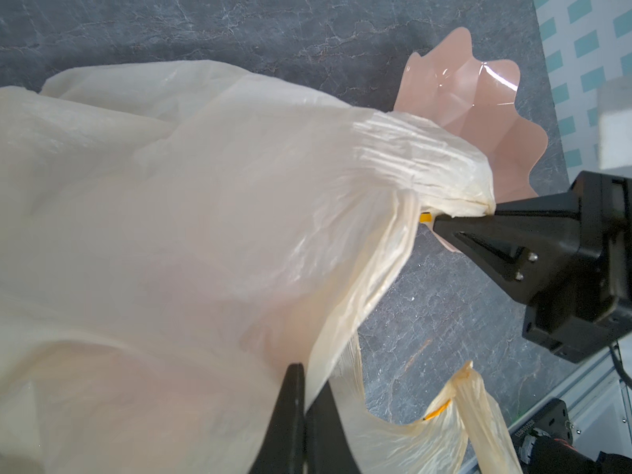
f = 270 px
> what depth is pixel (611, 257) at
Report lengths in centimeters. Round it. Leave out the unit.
16
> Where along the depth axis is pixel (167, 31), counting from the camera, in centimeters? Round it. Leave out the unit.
24
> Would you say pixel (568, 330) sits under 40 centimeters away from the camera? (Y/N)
Y
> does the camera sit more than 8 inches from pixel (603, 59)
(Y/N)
Y
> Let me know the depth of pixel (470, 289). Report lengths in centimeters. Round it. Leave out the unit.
39
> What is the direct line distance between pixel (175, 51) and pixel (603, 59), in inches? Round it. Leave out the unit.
28
